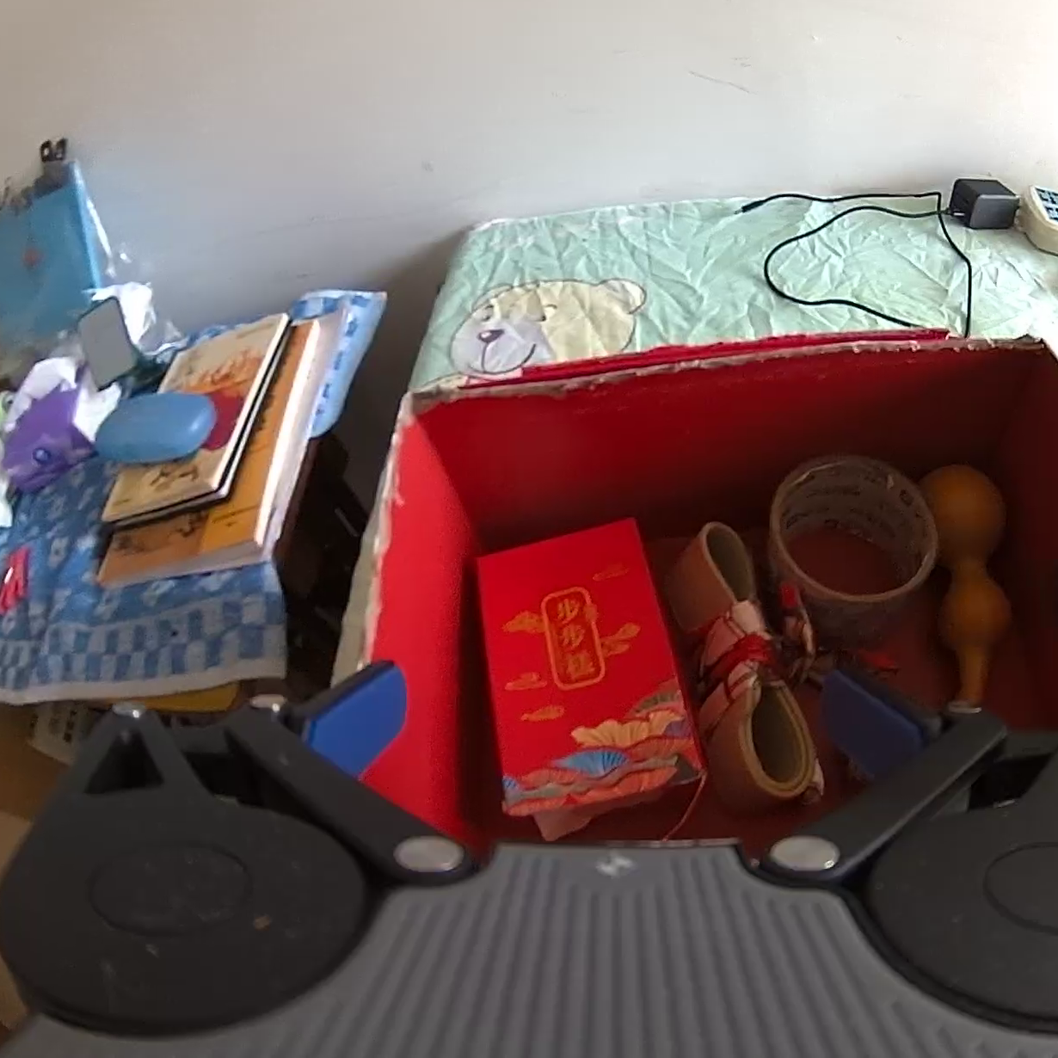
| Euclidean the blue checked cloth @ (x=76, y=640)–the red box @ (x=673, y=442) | 47.5 centimetres |
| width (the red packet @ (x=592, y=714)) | 7.9 centimetres |
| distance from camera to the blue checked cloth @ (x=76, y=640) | 35.9 centimetres |
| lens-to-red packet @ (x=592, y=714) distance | 25.1 centimetres |
